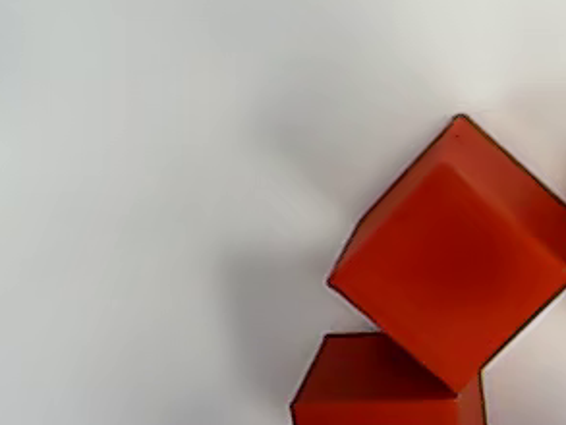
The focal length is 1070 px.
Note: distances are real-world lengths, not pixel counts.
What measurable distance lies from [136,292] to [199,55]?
0.126 feet

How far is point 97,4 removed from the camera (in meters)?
0.149

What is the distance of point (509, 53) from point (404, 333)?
3.8 cm

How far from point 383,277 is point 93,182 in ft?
0.178

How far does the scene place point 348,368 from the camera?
0.455 ft

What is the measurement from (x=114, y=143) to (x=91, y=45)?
0.015 metres

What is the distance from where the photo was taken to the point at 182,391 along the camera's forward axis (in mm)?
163

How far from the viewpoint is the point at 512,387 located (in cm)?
14.4

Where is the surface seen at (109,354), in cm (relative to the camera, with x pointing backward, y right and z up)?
(-16.5, -2.8, -2.2)

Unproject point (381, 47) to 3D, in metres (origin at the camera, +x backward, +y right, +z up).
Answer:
(-0.137, 0.013, 0.021)

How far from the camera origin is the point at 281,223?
149 millimetres

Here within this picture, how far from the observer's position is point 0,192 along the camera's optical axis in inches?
6.46

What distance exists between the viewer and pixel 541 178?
0.441 ft

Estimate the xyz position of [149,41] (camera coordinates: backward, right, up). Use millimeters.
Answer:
(-148, -20, 24)

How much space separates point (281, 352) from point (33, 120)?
0.052 metres

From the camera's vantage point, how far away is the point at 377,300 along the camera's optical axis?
4.92 inches

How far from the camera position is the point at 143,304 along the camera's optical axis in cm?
16.0

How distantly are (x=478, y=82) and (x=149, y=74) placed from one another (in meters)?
0.047
